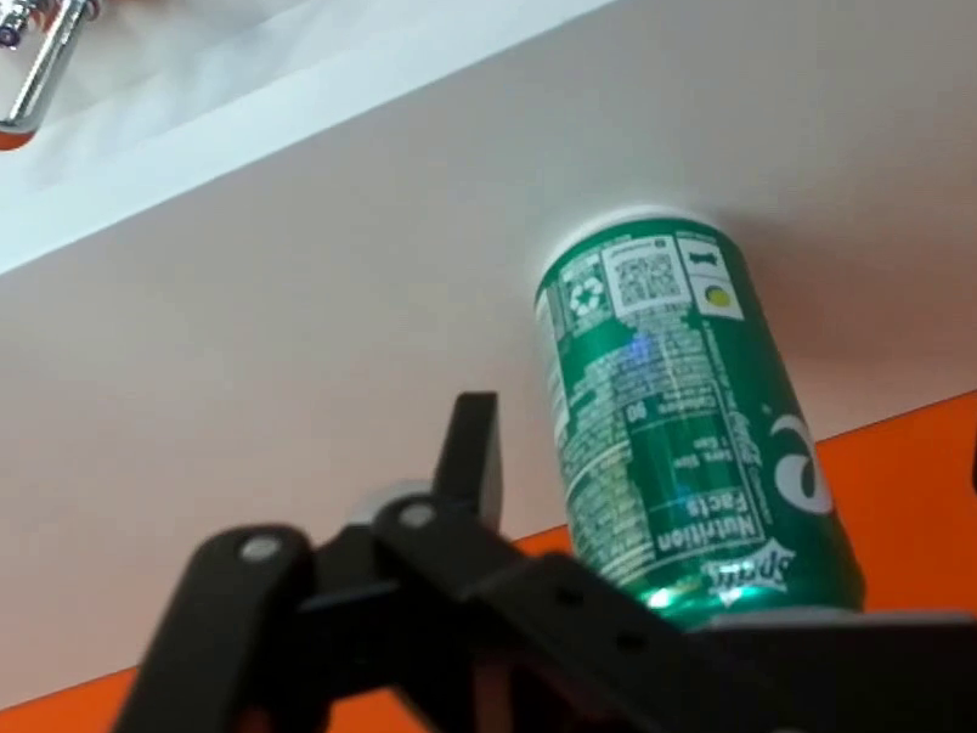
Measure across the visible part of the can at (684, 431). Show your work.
True size ≈ 5.3 cm
Opposite edges: (561, 476), (793, 393)
Size in the image = √((793 - 561)² + (476 - 393)²) = 246 px
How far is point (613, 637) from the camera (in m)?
0.09
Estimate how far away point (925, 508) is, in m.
0.30
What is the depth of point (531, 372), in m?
0.26
